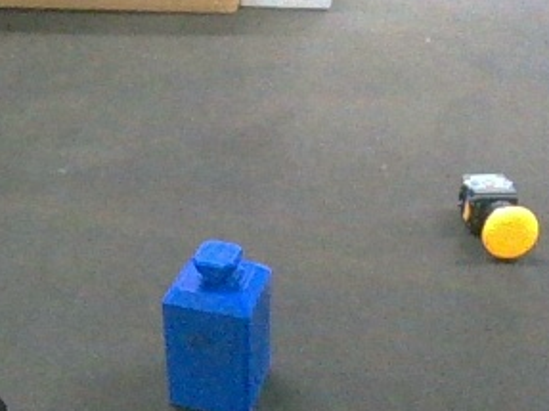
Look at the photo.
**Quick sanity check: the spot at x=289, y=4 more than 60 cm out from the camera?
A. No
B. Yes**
B

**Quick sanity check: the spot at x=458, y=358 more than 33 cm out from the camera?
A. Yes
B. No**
A

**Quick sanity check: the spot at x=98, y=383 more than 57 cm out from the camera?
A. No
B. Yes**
A

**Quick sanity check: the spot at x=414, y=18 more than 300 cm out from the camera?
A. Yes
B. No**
B

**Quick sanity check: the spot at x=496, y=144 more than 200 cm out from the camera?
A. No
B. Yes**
A

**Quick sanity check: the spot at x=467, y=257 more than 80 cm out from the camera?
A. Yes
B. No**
B

